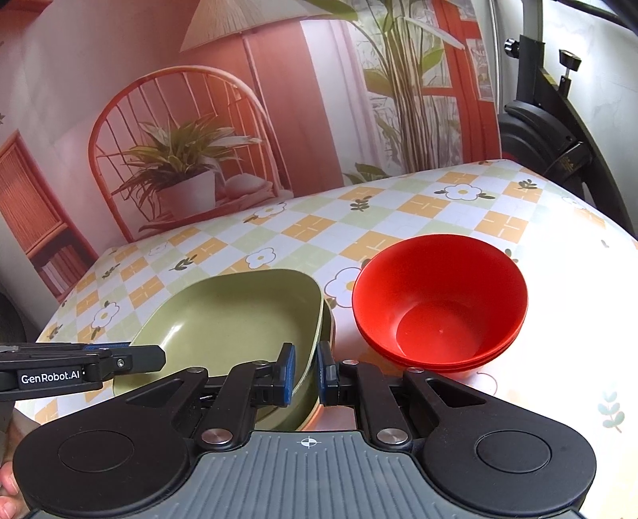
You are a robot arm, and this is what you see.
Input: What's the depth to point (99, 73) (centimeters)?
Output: The camera is 38 centimeters from point (99, 73).
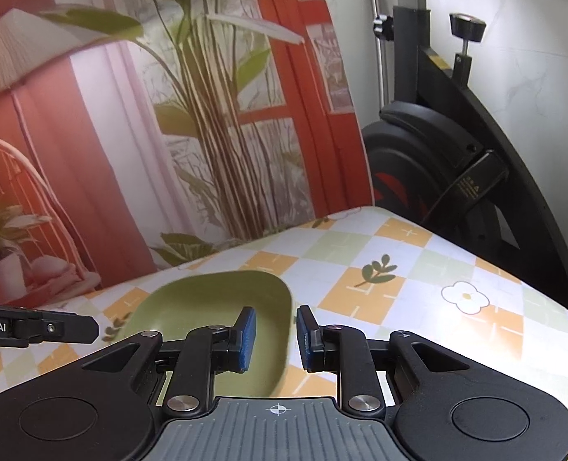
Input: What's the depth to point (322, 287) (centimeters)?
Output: The camera is 27 centimeters from point (322, 287).
